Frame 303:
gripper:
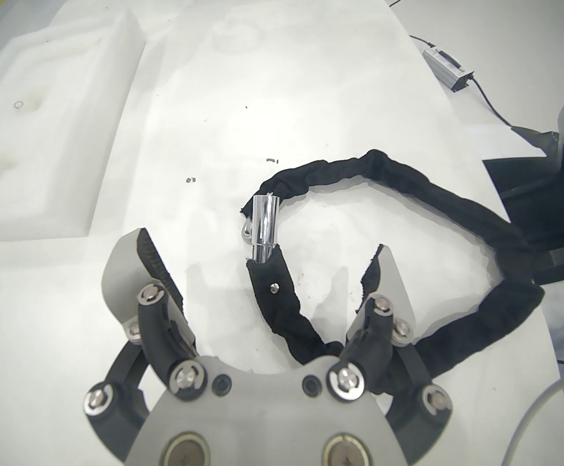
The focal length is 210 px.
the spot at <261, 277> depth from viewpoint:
5.9 in.
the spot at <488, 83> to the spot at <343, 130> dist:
64.1 in.
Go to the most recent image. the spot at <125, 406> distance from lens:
2.4 in.
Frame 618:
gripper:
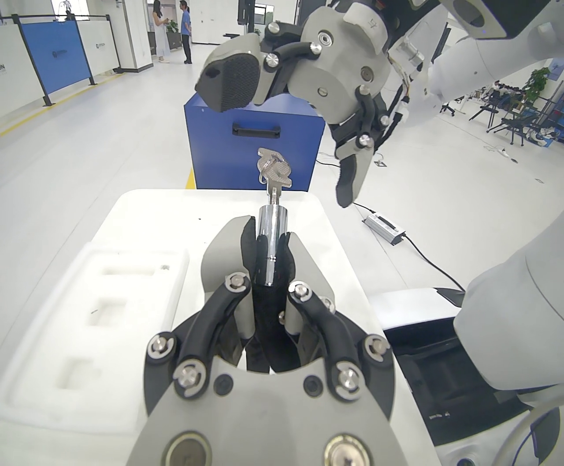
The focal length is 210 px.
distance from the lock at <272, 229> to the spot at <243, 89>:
3.7 in.
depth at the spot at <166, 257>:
16.6 in.
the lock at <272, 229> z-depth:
4.7 in.
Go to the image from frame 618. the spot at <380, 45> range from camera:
5.8 in.
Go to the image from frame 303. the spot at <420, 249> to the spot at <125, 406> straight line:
8.2 in.
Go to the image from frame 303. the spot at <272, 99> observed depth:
9.2 in.
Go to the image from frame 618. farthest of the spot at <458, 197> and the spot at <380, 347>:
The spot at <458, 197>.
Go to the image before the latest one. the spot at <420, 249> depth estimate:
6.7 in.
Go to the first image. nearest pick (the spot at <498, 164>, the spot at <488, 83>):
The spot at <498, 164>.
